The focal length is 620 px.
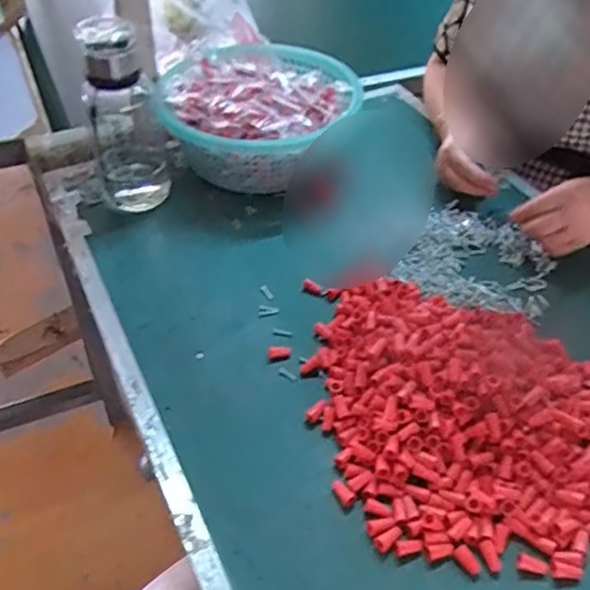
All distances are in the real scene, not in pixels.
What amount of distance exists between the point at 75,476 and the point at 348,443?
0.984 meters

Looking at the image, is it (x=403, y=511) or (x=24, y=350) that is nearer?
(x=403, y=511)

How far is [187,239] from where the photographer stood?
2.555 ft

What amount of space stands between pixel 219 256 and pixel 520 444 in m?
0.401

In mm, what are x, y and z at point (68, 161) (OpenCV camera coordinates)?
(-329, -194, 900)

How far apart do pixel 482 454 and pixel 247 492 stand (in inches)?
8.44

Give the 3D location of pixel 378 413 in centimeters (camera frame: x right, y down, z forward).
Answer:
(7.6, 10.9, 56.7)

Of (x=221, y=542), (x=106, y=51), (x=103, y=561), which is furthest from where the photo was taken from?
(x=103, y=561)

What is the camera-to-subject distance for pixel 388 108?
1.039 metres

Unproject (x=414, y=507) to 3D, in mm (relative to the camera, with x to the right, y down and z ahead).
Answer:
(101, 180, 525)

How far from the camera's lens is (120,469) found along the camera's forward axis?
1369 mm

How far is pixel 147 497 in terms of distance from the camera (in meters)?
1.339

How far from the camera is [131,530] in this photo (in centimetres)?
130.1

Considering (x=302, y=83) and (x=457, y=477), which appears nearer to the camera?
(x=457, y=477)

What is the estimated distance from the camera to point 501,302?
708mm

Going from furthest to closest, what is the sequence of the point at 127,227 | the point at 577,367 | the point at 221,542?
the point at 127,227 > the point at 577,367 > the point at 221,542

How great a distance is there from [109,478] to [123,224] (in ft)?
2.515

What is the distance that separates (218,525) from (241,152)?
1.479ft

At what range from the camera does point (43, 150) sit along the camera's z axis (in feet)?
2.932

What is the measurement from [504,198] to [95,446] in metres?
1.022

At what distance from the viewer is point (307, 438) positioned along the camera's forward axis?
58.5 cm

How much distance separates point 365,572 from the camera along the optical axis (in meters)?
0.497

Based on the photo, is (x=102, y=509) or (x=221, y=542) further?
(x=102, y=509)
